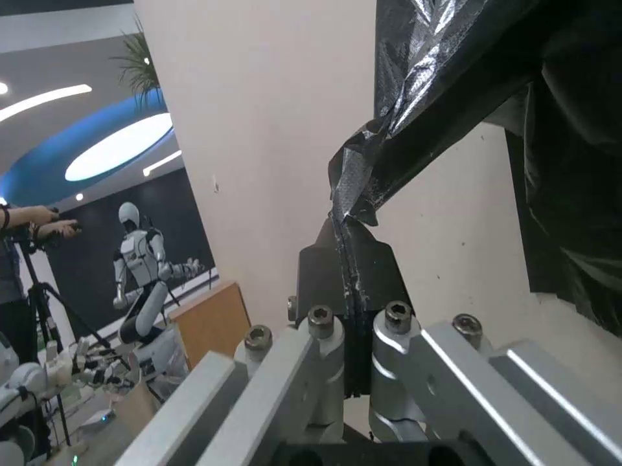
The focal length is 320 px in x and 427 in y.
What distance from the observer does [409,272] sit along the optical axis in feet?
1.872

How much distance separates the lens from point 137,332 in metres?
2.462

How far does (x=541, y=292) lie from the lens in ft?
1.296

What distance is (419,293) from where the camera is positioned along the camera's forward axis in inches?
22.28

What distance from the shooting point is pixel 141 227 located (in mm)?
2862

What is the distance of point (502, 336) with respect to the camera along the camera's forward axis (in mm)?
455

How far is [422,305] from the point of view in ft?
1.860

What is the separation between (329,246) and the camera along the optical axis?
0.443 feet

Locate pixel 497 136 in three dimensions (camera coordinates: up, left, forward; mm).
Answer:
(90, -231, 390)

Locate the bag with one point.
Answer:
(415, 109)
